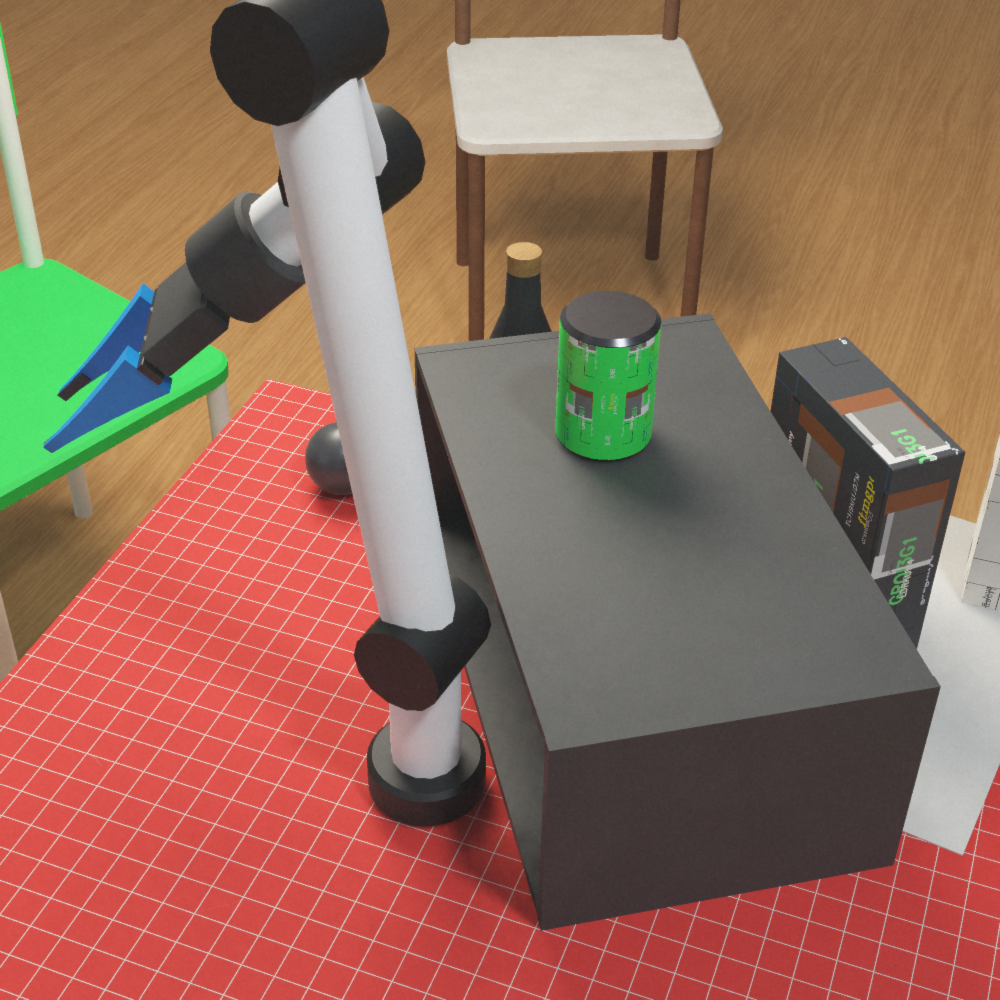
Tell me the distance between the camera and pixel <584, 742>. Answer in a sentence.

In this image, the depth of pixel <584, 742> is roughly 97.2 centimeters.

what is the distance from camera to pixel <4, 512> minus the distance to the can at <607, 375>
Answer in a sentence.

The depth of pixel <4, 512> exceeds that of the can at <607, 375> by 139.2 centimeters.

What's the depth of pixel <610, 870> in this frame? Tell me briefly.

The photo places pixel <610, 870> at a depth of 105.5 centimeters.

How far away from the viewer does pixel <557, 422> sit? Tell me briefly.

Along the camera's viewing axis, pixel <557, 422> is 120.1 centimeters out.

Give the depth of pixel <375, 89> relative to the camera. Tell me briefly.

Along the camera's viewing axis, pixel <375, 89> is 378.2 centimeters out.

